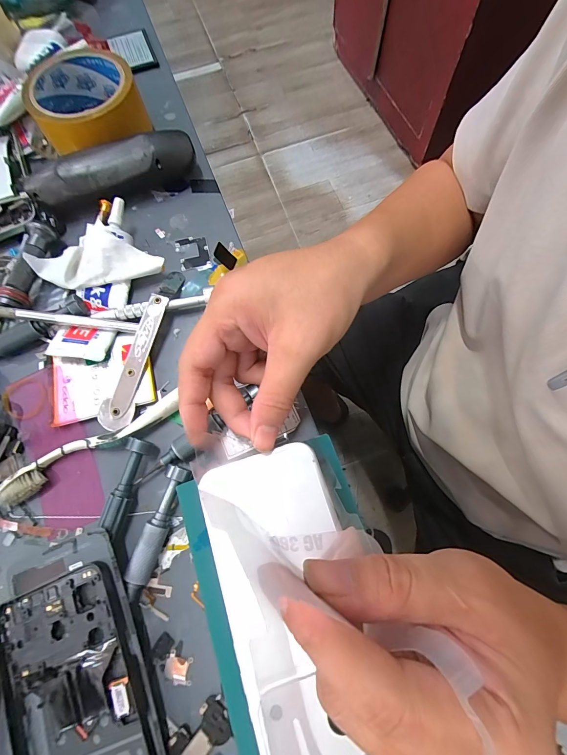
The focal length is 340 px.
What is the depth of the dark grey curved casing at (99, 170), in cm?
29.9
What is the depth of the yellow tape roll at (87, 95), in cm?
31.5
